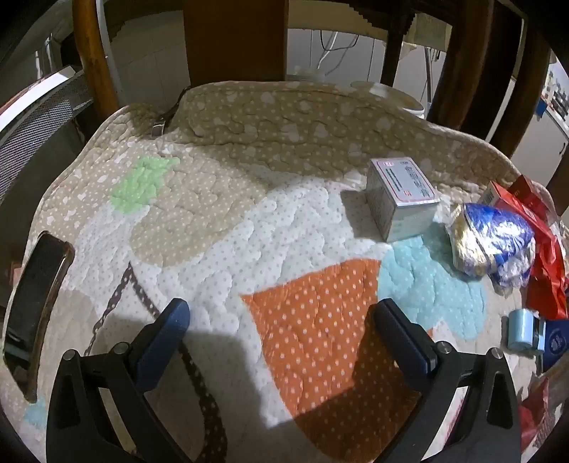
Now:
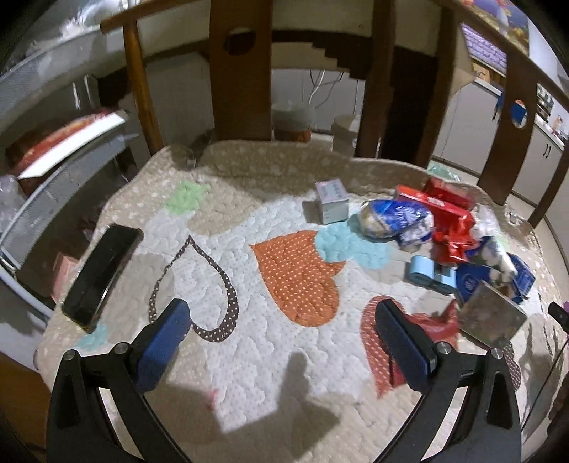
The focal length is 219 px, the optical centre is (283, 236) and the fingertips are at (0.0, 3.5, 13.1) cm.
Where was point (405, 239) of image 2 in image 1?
[504, 277]
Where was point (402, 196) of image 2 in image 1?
[502, 201]
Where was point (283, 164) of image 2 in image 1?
[306, 122]
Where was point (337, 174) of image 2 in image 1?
[400, 147]
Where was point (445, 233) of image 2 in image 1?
[540, 265]
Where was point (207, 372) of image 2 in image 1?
out of view
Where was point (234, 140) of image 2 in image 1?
[220, 83]
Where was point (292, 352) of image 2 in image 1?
out of view
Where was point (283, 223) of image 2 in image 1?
[311, 238]
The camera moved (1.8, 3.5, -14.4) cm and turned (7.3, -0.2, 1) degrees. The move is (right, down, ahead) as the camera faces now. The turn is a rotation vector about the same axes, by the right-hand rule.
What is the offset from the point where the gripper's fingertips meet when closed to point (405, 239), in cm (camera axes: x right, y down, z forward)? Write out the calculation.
Same point in image 1: (504, 277)
Lens distortion: too large to triangulate
Depth by eye ~ 23.4 cm
Right of the camera ~ 14.7 cm
Down from the camera ~ 0.3 cm
From the fingertips = (right, down, depth) - fingertips = (14.7, 0.3, 23.4) - (0.0, 3.5, 13.1) = (14.7, -3.2, 10.3) cm
If I closed now, would that point be between the fingertips? no
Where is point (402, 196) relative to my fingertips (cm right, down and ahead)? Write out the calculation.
Same point in image 1: (502, 201)
Lens distortion: too large to triangulate
Depth by eye ~ 24.7 cm
Right of the camera ~ 15.3 cm
Down from the camera ~ -5.2 cm
From the fingertips = (right, down, depth) - fingertips = (15.3, -5.2, 24.7) - (0.0, 3.5, 13.1) = (15.3, -8.7, 11.6) cm
If I closed now, would that point be between the fingertips? no
